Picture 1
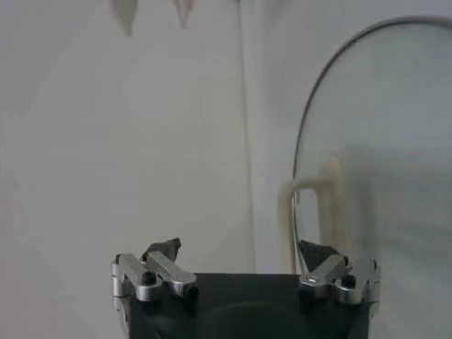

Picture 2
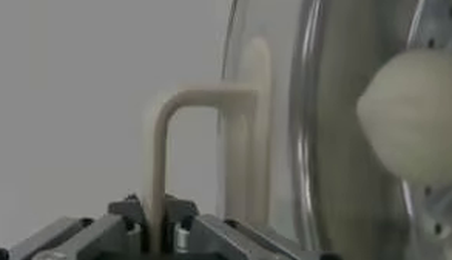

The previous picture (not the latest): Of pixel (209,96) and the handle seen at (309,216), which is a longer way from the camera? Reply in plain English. Pixel (209,96) is the farther one.
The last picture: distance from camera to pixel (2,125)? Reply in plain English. The depth is 47.4 cm.
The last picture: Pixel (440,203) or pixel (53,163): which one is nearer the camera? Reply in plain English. Should be pixel (440,203).
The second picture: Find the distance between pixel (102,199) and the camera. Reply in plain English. The camera is 50.2 cm from pixel (102,199).
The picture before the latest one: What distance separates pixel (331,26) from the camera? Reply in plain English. Roughly 27.1 cm from the viewpoint.
